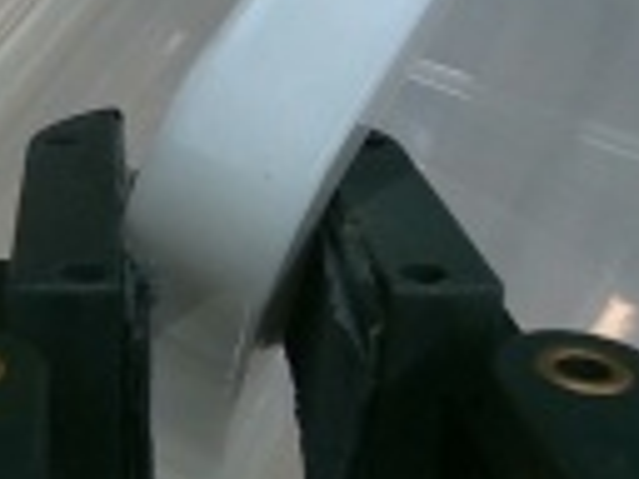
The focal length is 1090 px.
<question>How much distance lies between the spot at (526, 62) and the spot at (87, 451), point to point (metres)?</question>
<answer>The actual distance between the spot at (526, 62) and the spot at (87, 451) is close to 0.336 meters.</answer>
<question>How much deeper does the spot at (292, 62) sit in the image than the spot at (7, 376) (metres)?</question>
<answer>Relative to the spot at (7, 376), the spot at (292, 62) is further back by 0.025 meters.</answer>
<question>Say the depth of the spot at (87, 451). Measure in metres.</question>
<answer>From where the picture was taken, the spot at (87, 451) is about 0.083 meters away.</answer>
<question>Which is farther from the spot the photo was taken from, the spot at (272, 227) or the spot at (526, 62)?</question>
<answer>Comparing the spot at (272, 227) with the spot at (526, 62), the object at greater depth is the spot at (526, 62).</answer>
